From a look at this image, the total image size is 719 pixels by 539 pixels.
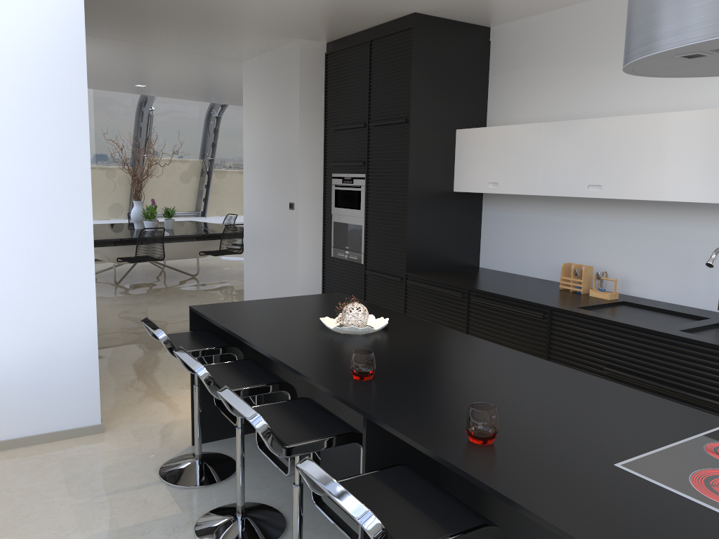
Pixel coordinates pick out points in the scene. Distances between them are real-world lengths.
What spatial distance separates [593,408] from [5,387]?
126 inches

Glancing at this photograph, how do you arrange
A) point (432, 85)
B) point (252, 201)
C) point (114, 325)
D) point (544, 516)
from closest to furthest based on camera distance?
point (544, 516), point (432, 85), point (114, 325), point (252, 201)

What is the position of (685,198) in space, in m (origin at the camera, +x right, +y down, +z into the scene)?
(1.87, -0.41, 3.58)

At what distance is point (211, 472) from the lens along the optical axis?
334 cm

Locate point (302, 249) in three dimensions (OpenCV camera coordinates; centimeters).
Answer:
(-56, -20, 618)

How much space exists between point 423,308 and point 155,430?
7.16ft

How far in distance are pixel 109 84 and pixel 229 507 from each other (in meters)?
7.91

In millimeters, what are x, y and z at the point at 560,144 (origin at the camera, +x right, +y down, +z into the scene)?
(1390, -861, 4302)

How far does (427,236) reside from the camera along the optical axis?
5.19m

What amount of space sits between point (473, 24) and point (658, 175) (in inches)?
87.7

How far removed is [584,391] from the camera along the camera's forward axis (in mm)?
2285

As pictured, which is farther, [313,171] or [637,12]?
[313,171]

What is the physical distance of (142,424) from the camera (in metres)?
4.05

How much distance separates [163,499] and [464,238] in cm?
329

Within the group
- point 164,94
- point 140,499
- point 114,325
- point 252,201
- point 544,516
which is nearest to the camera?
point 544,516

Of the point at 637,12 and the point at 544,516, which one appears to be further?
the point at 637,12

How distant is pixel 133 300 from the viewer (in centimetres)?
802

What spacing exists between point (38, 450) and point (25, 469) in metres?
0.23

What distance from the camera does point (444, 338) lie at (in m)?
3.01

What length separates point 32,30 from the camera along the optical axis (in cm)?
343

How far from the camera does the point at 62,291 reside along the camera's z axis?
3.69m

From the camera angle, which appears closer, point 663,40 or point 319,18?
point 663,40

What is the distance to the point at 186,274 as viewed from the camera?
9905 millimetres
